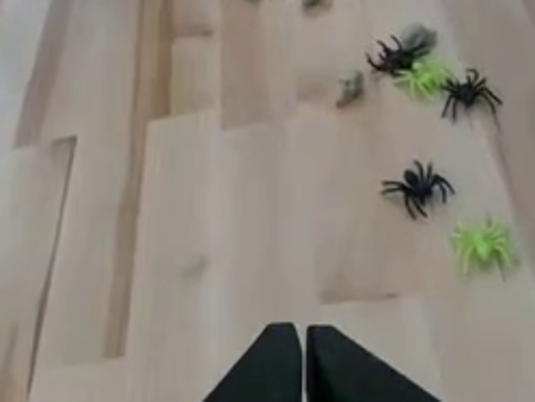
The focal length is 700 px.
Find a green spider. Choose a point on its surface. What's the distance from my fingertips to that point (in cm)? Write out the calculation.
Where the fingertips would meet: at (303, 355), depth ≈ 11.0 cm
Green spider: at (484, 251), depth ≈ 29.8 cm
Ahead = object depth - fingertip depth = 29.8 - 11.0 = 18.8 cm
Right of the fingertips ≈ 9.5 cm
Down from the fingertips ≈ -1.1 cm
Total distance = √(ahead² + right² + down²) = √(18.8² + 9.5² + (-1.1)²) = 21.1 cm
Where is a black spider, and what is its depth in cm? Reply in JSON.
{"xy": [417, 184], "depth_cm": 32.8}
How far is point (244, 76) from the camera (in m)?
0.411
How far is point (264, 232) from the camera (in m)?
0.334
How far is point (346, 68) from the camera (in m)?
0.394
